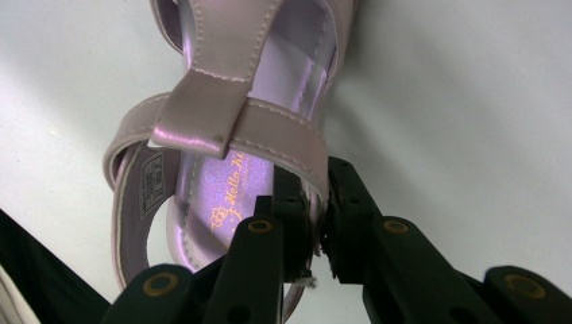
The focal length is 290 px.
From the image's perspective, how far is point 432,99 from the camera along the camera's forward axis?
126 millimetres

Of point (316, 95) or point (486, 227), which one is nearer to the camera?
point (316, 95)

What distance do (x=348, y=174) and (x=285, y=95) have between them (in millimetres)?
38

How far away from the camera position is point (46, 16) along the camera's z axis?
126mm

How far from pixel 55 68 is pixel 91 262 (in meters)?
0.096

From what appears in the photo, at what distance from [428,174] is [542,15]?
77 mm

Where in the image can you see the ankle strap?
(223, 122)

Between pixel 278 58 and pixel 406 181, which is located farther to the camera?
pixel 406 181

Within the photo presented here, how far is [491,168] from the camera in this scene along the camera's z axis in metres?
0.131

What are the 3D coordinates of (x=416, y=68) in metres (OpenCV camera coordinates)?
(0.055, -0.040, 0.123)

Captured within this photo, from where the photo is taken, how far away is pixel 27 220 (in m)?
0.147

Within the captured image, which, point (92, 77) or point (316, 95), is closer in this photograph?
point (316, 95)

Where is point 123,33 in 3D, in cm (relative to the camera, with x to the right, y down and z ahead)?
(-7.0, -5.6, 12.6)

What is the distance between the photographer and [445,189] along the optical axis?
0.134 meters

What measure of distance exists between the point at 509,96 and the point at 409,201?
61mm

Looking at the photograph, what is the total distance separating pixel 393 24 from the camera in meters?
0.120

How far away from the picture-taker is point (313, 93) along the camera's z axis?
108 millimetres

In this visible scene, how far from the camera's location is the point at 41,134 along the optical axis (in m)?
0.137
